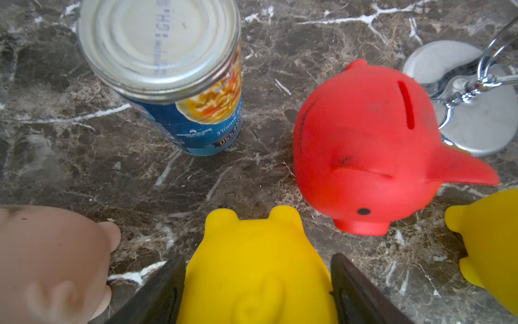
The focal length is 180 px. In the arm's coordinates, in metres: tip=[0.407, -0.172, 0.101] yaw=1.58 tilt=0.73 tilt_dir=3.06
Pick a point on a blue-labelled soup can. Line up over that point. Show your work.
Blue-labelled soup can: pixel (160, 49)
Going straight down, the gripper lands at: (249, 239)
Error right in the picture ≈ -0.052 m
Error up in the picture ≈ 0.102 m
Picture right, in the arm's axes = (cos(yaw), sin(yaw)) = (cos(1.58), sin(1.58)) = (-0.009, 1.000)
Picture up, in the arm's axes = (-sin(yaw), cos(yaw)) = (-1.000, -0.009)
Move = error right × picture right + error up × picture up = -0.052 × (-0.009, 1.000) + 0.102 × (-1.000, -0.009) = (-0.102, -0.053) m
Target = tip + move = (0.407, -0.172) + (-0.102, -0.053) = (0.305, -0.225) m
Distance to move = √((-0.102)² + (-0.053)²) = 0.115 m
Lined up to begin with (within 0.02 m)? 0.115 ≥ 0.02, so no
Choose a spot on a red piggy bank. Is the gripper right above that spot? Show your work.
Red piggy bank: pixel (375, 162)
Going straight down, the gripper lands at: (249, 239)
Error right in the picture ≈ 0.056 m
Error up in the picture ≈ 0.046 m
Picture right, in the arm's axes = (cos(yaw), sin(yaw)) = (cos(1.58), sin(1.58)) = (-0.009, 1.000)
Picture up, in the arm's axes = (-sin(yaw), cos(yaw)) = (-1.000, -0.009)
Move = error right × picture right + error up × picture up = 0.056 × (-0.009, 1.000) + 0.046 × (-1.000, -0.009) = (-0.047, 0.056) m
Target = tip + move = (0.407, -0.172) + (-0.047, 0.056) = (0.360, -0.116) m
Distance to move = √((-0.047)² + 0.056²) = 0.073 m
Lined up (within 0.02 m)? 0.073 ≥ 0.02, so no
